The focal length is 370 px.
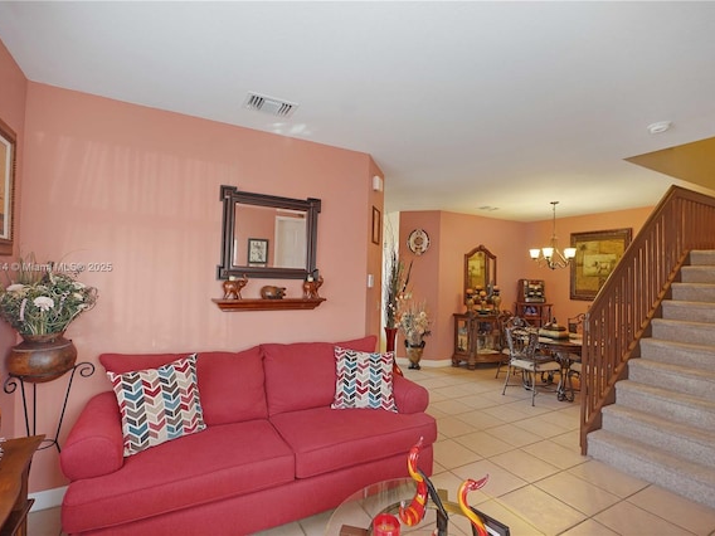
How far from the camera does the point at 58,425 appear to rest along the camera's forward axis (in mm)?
2234

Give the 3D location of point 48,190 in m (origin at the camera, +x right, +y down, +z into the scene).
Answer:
(-1.90, -0.48, 2.24)

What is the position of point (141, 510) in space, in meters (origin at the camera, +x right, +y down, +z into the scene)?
(-0.96, 1.08, 1.63)

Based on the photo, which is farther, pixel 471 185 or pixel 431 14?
pixel 471 185

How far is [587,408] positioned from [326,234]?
2630 mm

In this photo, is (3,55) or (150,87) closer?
(3,55)

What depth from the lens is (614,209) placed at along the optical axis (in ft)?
18.9

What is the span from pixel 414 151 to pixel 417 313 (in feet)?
10.4

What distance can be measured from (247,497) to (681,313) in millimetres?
4031

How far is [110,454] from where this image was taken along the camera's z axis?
5.54 ft

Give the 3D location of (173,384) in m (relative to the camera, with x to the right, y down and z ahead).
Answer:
(-1.07, 0.67, 2.11)

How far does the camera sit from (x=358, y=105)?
7.93ft

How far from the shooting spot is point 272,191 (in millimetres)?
2910

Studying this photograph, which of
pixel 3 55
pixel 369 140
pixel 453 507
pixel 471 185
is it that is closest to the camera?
pixel 453 507

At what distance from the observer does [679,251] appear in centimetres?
394

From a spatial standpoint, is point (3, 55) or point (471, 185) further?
point (471, 185)

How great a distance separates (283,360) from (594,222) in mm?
5818

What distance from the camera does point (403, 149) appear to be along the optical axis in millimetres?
3198

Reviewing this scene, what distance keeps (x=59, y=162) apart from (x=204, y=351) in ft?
4.96

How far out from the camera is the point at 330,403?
8.48 feet

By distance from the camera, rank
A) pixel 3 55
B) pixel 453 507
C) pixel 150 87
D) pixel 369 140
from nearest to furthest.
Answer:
pixel 453 507 < pixel 3 55 < pixel 150 87 < pixel 369 140

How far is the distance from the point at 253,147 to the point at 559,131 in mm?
2331

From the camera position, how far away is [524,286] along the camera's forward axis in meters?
6.76
